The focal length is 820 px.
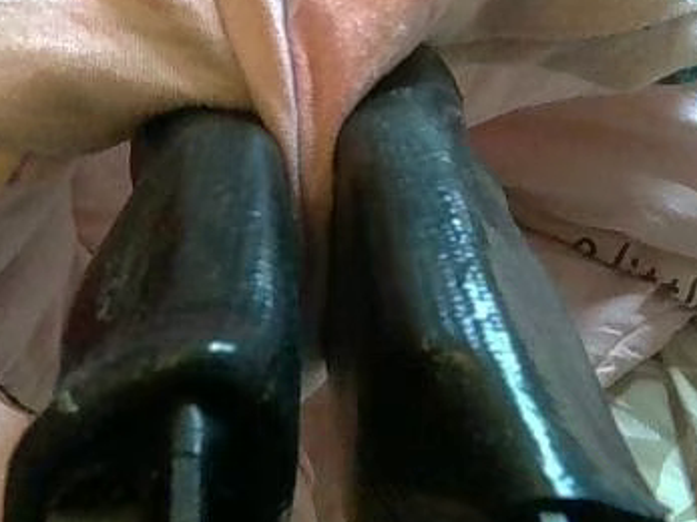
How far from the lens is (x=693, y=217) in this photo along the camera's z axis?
32.3cm

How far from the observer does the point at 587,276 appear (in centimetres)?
33.5

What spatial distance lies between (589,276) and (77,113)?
0.942 ft

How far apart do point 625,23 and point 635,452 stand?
10.59 inches

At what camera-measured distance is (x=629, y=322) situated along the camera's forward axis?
1.092 feet

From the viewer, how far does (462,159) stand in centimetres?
6.6

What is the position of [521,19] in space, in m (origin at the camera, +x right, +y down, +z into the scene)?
(0.021, -0.030, 0.101)

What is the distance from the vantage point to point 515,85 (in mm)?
114

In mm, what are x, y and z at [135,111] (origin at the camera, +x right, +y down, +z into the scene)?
(-21, -14, 75)

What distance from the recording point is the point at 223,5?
0.244 ft

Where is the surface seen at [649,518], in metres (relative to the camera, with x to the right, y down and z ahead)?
(0.025, 0.021, 0.072)

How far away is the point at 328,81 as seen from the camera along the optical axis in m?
0.073

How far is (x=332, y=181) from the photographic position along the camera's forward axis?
0.233ft

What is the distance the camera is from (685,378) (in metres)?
0.354
